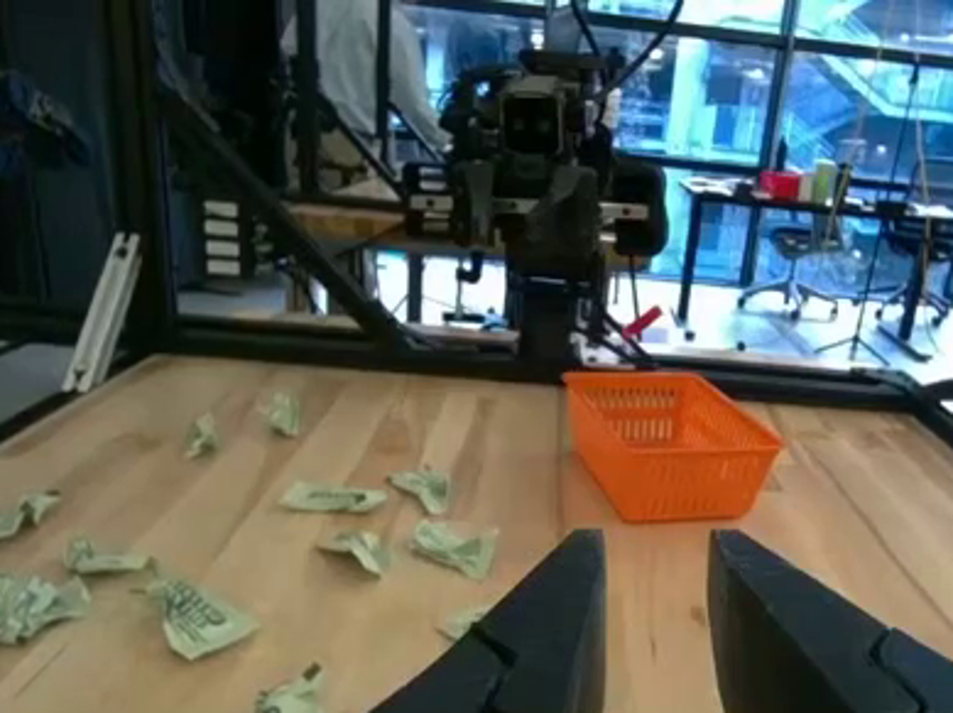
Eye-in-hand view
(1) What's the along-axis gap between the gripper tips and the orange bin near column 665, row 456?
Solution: 35.6 centimeters
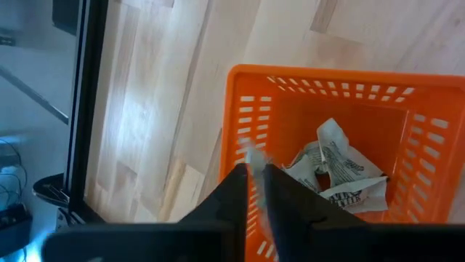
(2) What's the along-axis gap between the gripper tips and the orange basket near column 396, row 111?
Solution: 4.6 centimeters
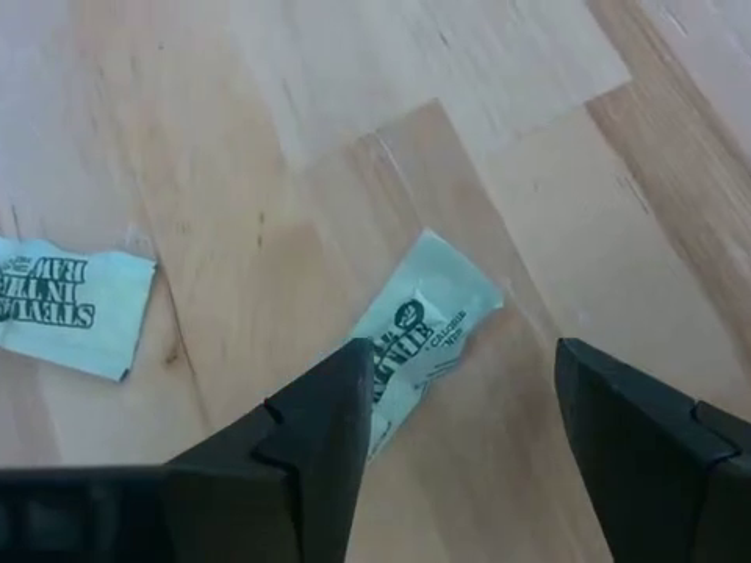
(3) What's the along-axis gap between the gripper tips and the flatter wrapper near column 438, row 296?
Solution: 1.7 centimeters
